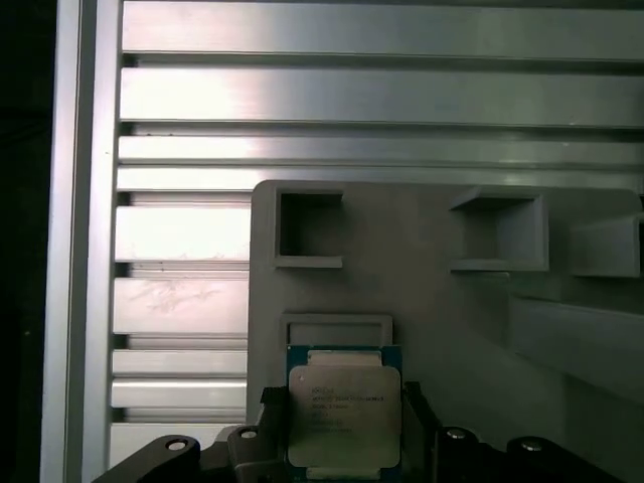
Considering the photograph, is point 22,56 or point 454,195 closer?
point 454,195

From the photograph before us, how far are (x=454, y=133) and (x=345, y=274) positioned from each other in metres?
0.103

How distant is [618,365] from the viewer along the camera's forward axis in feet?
0.461

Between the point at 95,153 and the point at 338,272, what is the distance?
153 mm

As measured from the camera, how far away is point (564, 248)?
0.219m

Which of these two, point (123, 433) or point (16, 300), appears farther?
point (16, 300)

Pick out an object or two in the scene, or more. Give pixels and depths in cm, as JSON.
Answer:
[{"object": "cpu", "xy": [345, 414], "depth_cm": 14.9}]

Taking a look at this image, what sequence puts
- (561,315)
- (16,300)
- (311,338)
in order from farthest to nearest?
(16,300), (311,338), (561,315)

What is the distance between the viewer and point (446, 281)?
21.7 cm

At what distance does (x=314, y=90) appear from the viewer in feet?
0.749

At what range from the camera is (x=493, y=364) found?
0.216 metres

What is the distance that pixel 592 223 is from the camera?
209 mm

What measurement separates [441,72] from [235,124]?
0.401 ft

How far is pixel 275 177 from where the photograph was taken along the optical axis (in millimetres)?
226

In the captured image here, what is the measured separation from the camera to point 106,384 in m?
0.218

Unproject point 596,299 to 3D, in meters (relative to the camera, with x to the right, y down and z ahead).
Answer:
(0.153, 0.030, 0.219)

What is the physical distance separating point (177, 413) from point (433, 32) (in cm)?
26.1

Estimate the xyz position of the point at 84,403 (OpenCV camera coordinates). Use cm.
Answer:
(-13.0, 8.7, 21.7)
